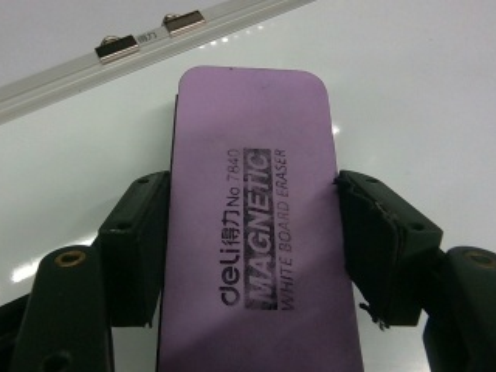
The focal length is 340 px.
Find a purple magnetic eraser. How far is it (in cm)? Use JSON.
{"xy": [259, 315], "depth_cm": 7.5}
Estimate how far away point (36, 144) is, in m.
0.133
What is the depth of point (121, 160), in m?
0.131
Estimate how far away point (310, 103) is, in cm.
9.8
